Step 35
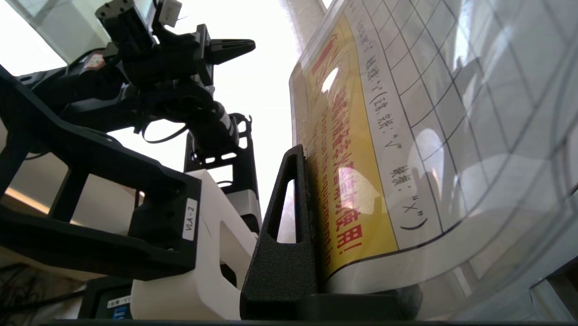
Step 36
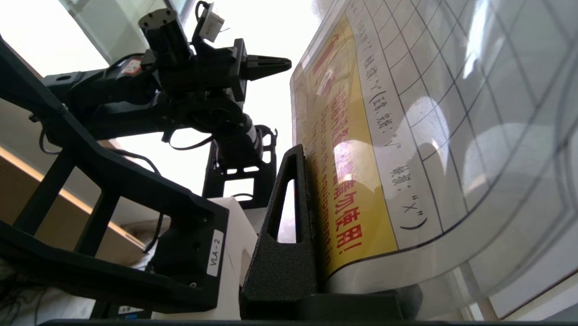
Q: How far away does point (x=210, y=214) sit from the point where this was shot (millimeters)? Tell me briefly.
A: It's roughly 268 mm from the lens.
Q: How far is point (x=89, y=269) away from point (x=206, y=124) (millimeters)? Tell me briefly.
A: My estimate is 358 mm.
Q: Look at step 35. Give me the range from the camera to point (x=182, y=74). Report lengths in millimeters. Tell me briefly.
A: About 460 mm.
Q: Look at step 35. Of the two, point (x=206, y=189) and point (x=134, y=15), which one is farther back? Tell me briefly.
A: Point (x=134, y=15) is further.
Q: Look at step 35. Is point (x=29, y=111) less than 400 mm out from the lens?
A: yes
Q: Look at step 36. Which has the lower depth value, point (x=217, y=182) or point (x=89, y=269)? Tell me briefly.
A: That would be point (x=89, y=269).
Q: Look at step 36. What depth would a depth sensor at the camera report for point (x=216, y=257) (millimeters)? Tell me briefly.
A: I'd estimate 250 mm.
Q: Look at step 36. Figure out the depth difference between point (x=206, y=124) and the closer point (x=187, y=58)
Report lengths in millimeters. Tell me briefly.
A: Around 75 mm deeper.
